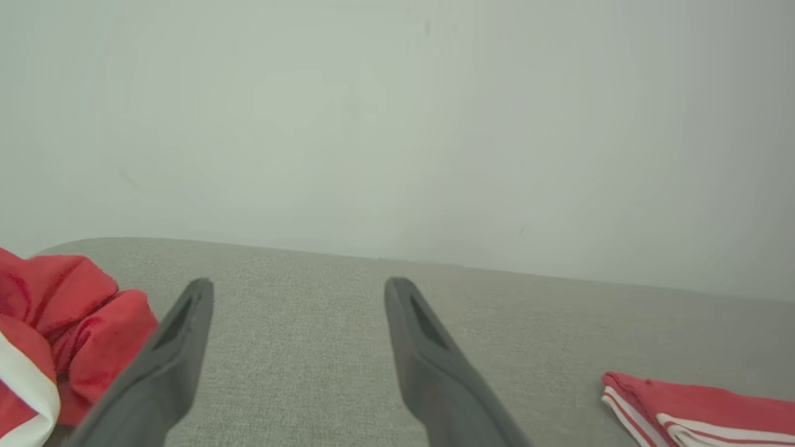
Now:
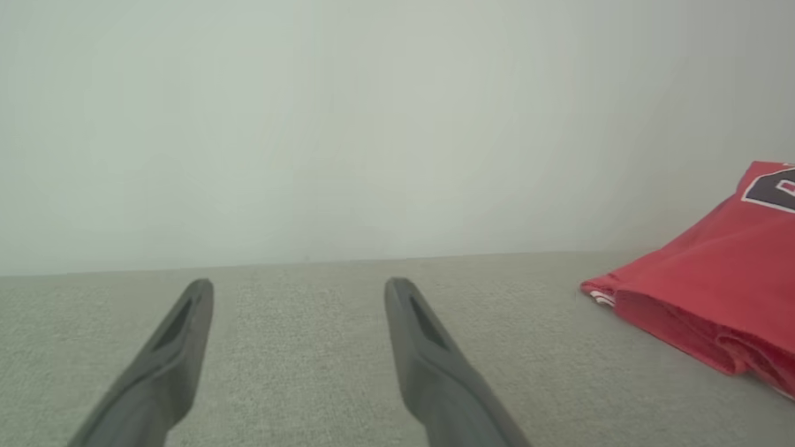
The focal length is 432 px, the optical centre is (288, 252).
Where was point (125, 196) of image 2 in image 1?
[296, 196]
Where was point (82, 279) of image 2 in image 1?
[274, 252]
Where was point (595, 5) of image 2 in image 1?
[748, 64]
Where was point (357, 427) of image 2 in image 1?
[483, 372]
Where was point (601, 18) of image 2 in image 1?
[754, 77]
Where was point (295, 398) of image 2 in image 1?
hidden
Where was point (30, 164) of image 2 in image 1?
[232, 165]
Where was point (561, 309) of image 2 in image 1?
[667, 331]
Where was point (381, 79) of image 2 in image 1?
[524, 119]
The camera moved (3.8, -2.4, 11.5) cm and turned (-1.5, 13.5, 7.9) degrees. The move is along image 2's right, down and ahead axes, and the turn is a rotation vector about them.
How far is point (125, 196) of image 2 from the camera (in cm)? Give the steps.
In image 1: (296, 196)
Lens distortion: small
Corrected for the turn = (296, 196) rotated by (1.5, -13.5, -7.9) degrees = (184, 189)
Parallax in x = 184 − 125 = 59 px
Pixels from centre = 184 − 288 = -104 px
Depth = (focal length × move right − pixels from centre × move ahead) / parallax = (432 × 3.8 − (-104) × 11.5) / 59 = (1641.6 − (-1196)) / 59 = 2837.6 / 59 = 48.1 cm
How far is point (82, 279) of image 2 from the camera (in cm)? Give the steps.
In image 1: (274, 252)
Lens distortion: small
Corrected for the turn = (274, 252) rotated by (1.5, -13.5, -7.9) degrees = (169, 250)
Parallax in x = 169 − 82 = 87 px
Pixels from centre = 169 − 288 = -119 px
Depth = (focal length × move right − pixels from centre × move ahead) / parallax = (432 × 3.8 − (-119) × 11.5) / 87 = (1641.6 − (-1368.5)) / 87 = 3010.1 / 87 = 34.6 cm
